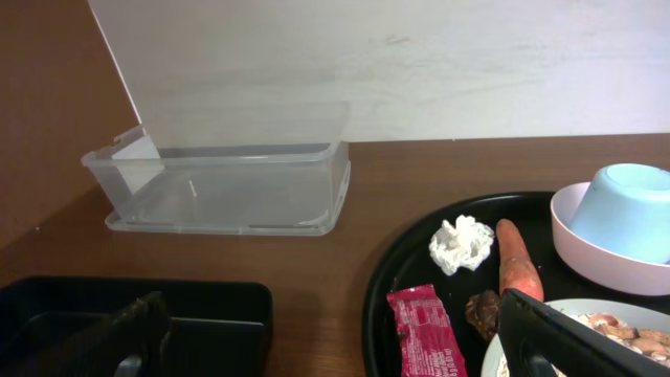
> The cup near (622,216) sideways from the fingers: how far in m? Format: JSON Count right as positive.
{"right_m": 0.229}
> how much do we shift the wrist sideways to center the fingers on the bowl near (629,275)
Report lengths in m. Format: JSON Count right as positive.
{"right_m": 0.233}
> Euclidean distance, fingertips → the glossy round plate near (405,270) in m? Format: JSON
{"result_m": 0.246}
